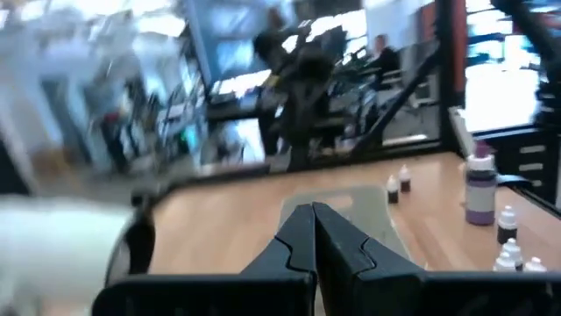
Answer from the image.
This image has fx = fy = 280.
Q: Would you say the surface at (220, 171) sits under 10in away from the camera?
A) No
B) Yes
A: A
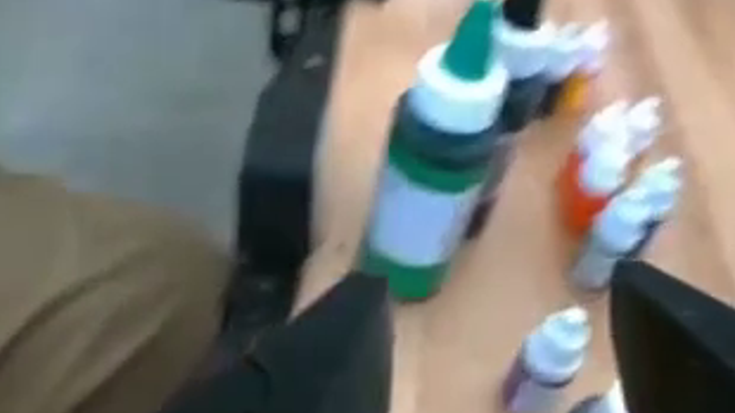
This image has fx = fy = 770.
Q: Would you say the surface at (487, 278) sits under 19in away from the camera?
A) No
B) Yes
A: B
